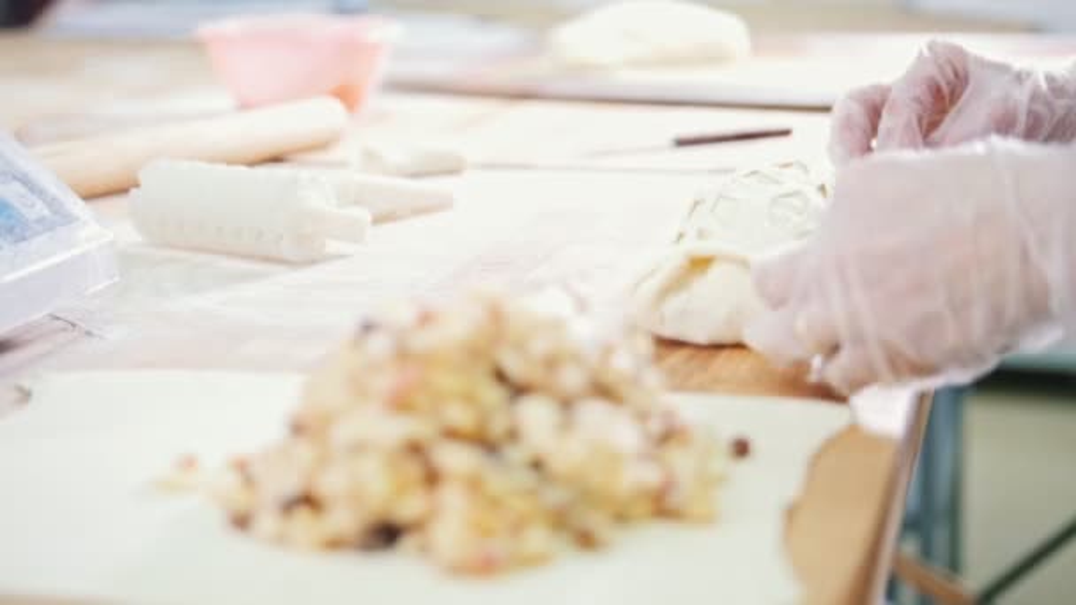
Compare the depth of the pink plastic bowl seen at <299, 55> and the folded dough seen at <726, 253>; which is closer to the camera?
The folded dough
Find the depth of the wooden rolling pin seen at <193, 144>. In feet, please. No need to be exact.
7 feet
What's the range from the camera to the spot at pixel <604, 99> in feet? No need to be exact.
9 feet
From where the camera stands, is the spot at pixel <715, 289> or the spot at pixel <395, 420> closer?
The spot at pixel <395, 420>
camera to the spot at pixel <995, 105> distance pls
In feet, please. No need to be exact.
6 feet
I want to know how far the spot at pixel <715, 289> is from the pink plastic bowl seen at <299, 55>. In feet, please. No need to be exact.
3 feet
